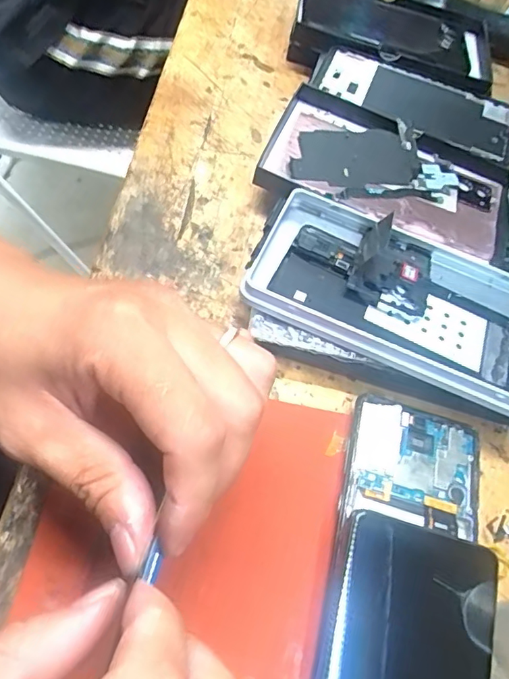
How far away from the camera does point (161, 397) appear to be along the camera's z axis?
6.16 inches

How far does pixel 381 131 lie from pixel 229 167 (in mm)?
116

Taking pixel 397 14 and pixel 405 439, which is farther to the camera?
pixel 397 14

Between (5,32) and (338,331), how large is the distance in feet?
1.928

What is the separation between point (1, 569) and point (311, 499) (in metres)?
0.149

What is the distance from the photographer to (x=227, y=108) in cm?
40.8

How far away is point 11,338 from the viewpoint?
0.555 ft

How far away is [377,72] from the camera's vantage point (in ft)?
1.334

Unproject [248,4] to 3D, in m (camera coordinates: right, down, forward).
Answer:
(-0.006, -0.317, 0.483)

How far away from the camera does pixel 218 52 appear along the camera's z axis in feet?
1.452

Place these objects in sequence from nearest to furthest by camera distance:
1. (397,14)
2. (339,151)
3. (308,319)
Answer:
(308,319) → (339,151) → (397,14)

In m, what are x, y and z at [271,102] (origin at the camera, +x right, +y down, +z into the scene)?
(0.014, -0.194, 0.419)

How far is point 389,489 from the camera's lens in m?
0.266

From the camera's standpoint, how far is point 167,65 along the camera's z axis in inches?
16.36

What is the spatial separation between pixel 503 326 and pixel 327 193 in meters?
0.144

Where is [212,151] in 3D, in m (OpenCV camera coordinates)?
(-0.032, -0.140, 0.382)

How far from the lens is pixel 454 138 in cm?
38.1

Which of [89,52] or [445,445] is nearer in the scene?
[445,445]

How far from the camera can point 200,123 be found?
39.3cm

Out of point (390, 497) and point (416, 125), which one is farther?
point (416, 125)

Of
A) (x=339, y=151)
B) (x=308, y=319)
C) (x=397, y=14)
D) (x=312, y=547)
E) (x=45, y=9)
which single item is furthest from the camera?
(x=45, y=9)

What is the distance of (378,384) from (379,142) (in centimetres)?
18.4

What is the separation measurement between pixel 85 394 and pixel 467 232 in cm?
28.7
